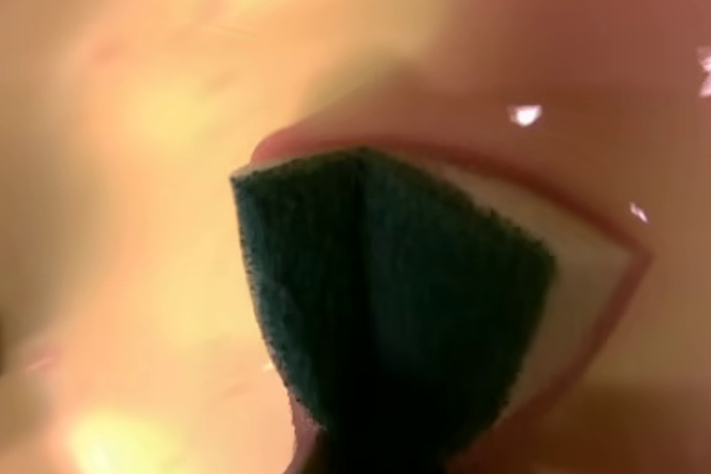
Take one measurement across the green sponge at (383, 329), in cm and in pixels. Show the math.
True size ≈ 4.5 cm
Endpoints: (278, 366), (555, 270)
Size in the image = √((555 - 278)² + (366 - 270)²) = 293 px
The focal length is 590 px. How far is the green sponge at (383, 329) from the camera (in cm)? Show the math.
Distance = focal length × true size / size in the image = 590 × 4.5 / 293 = 9.1 cm
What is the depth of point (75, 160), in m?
0.12
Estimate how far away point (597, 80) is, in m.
0.09
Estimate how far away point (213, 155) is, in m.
0.11
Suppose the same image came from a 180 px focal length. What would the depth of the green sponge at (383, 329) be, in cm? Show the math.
Distance = focal length × true size / size in the image = 180 × 4.5 / 293 = 2.8 cm
